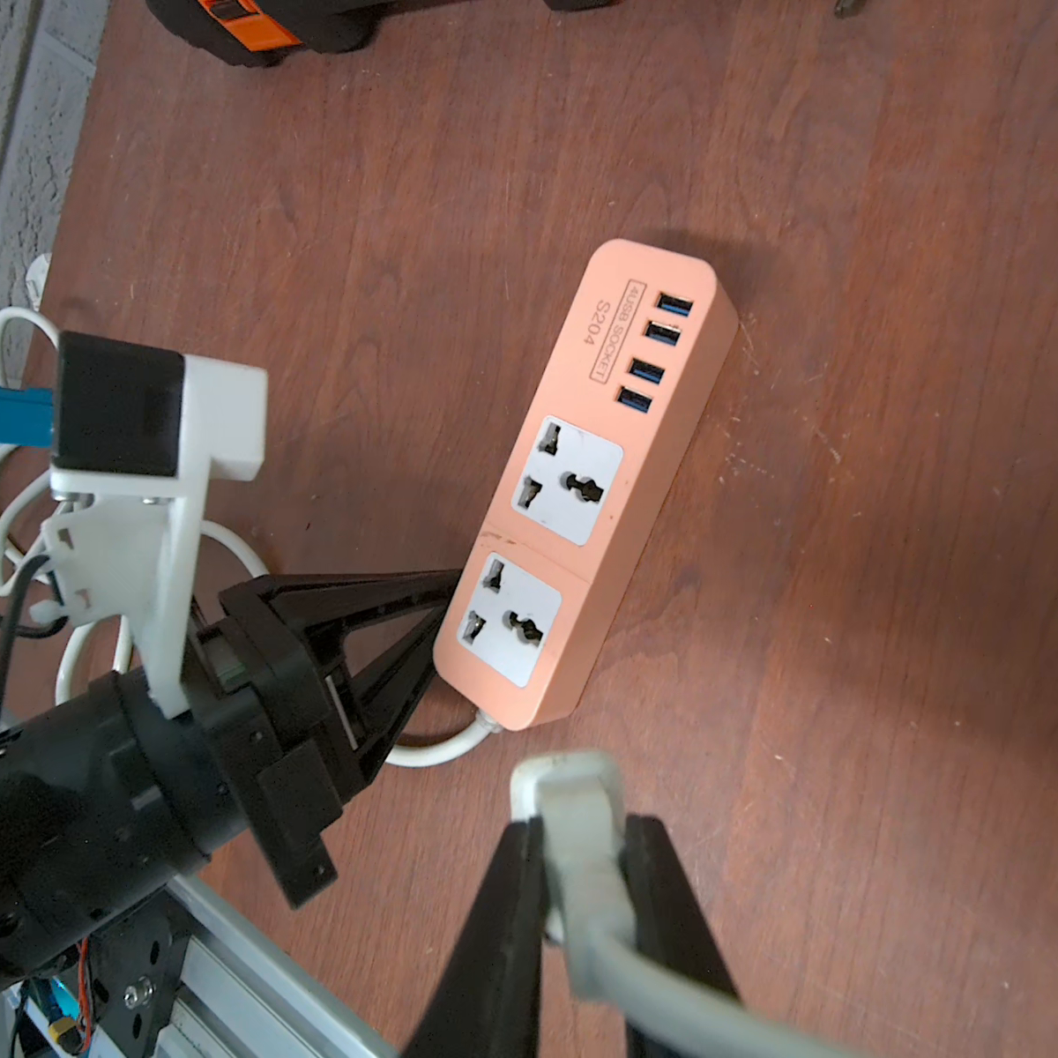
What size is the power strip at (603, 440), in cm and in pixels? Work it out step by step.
Real size ~ 15.8 cm
Endpoints: (489, 715), (681, 255)
Size in pixels = sqrt((681 - 489)**2 + (715 - 255)**2) = 498 px
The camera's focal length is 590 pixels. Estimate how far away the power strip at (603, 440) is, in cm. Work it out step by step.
Distance from the camera = focal length * real size / size in pixels = 590 * 15.8 / 498 = 18.7 cm
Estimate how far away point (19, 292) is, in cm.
49.4
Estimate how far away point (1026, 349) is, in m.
0.175
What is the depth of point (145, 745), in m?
0.163
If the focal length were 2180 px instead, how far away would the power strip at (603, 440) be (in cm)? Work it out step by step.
Distance from the camera = focal length * real size / size in pixels = 2180 * 15.8 / 498 = 69.2 cm
